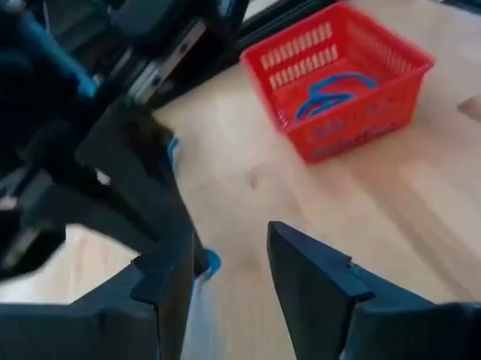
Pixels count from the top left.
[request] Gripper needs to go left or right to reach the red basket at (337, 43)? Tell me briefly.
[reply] Right, judging by the image.
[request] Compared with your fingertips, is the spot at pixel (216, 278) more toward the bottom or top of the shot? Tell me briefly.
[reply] The spot at pixel (216, 278) is nearer the bottom of the shot than the fingertips.
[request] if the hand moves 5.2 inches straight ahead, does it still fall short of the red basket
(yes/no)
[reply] Yes.
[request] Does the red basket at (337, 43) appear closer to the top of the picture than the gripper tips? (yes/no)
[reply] Yes.
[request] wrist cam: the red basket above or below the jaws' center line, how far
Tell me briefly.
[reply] Roughly 3.1 inches up.
